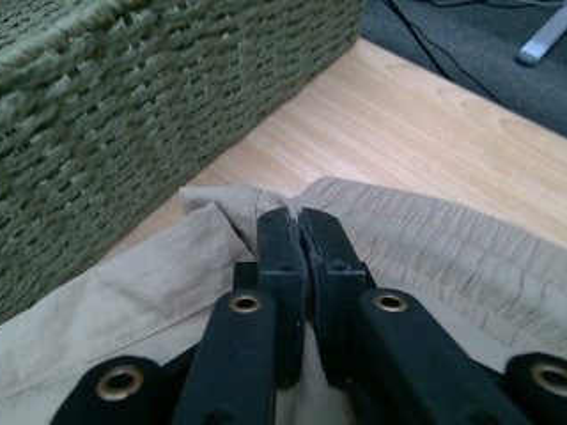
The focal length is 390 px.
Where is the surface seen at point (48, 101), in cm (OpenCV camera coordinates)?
(-8.1, -3.8, 12.8)

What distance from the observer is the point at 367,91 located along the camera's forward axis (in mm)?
285

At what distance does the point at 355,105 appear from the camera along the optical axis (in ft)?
0.907

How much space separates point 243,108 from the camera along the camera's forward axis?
0.233m

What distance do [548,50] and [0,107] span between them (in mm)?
1713

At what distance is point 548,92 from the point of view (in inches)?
50.77

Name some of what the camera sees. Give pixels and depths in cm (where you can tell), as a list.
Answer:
- gathered elastic band [458,248]
- basket wall [68,133]: 14.2 cm

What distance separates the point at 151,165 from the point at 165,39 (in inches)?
2.59

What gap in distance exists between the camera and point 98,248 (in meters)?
0.199

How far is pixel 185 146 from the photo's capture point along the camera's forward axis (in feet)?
0.688

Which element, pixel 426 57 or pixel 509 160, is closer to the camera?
pixel 509 160

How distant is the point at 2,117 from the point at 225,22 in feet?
0.338

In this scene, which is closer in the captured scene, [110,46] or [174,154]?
[110,46]

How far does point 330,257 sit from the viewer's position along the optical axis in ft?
0.273

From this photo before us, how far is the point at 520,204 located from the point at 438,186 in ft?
0.160

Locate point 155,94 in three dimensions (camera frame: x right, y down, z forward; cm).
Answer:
(-5.7, -5.2, 16.7)

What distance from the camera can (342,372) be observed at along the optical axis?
0.082 m

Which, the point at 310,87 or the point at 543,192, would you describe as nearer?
the point at 543,192
